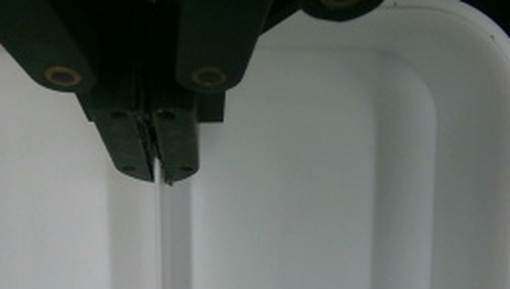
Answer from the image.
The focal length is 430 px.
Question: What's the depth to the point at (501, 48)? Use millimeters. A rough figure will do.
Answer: Close to 147 mm.

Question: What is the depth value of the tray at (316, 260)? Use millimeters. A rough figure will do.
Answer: 192 mm from the camera.

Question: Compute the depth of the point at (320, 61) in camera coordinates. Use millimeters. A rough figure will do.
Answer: Roughly 189 mm from the viewpoint.

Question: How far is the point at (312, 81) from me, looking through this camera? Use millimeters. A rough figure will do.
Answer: About 188 mm.

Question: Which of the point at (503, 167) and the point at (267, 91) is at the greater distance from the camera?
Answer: I think the point at (267, 91).

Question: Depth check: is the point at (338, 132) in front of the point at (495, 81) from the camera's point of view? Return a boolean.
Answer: False

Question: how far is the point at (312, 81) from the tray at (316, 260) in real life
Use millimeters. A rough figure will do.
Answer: Looks like 78 mm.

